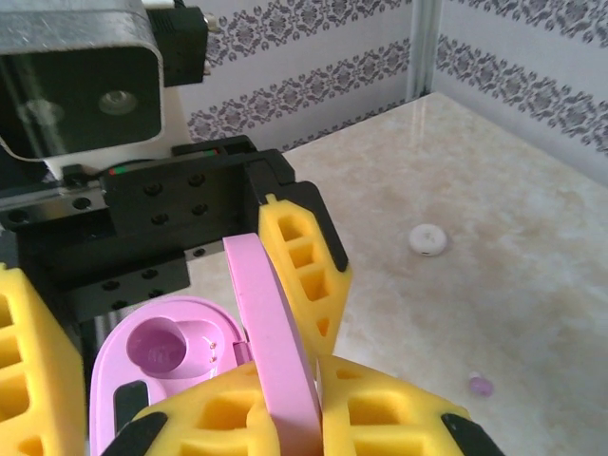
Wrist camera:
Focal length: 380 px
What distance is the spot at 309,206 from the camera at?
It's about 138 millimetres away.
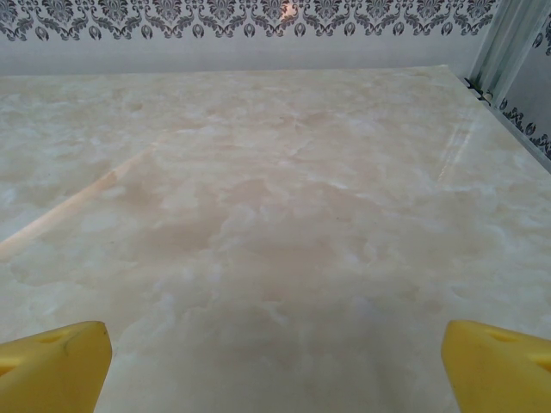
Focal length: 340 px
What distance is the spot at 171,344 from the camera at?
It's about 180 millimetres away.
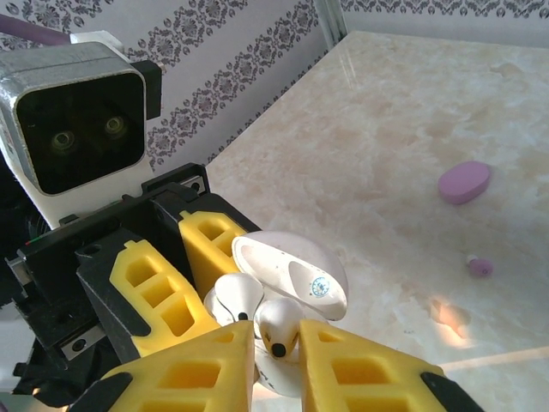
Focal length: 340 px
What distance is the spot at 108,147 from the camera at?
It's about 123 millimetres away.
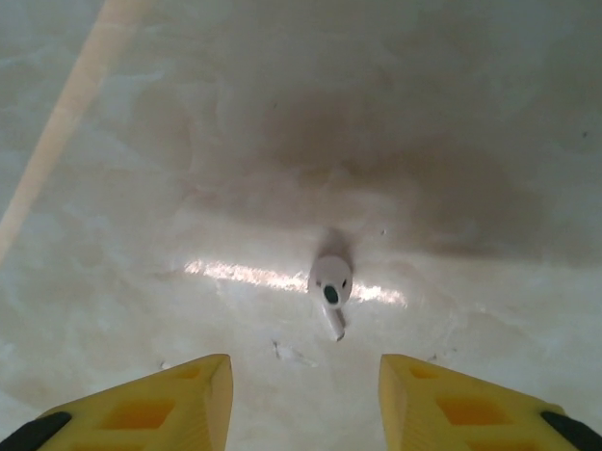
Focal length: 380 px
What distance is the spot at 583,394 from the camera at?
It's about 124 millimetres away.
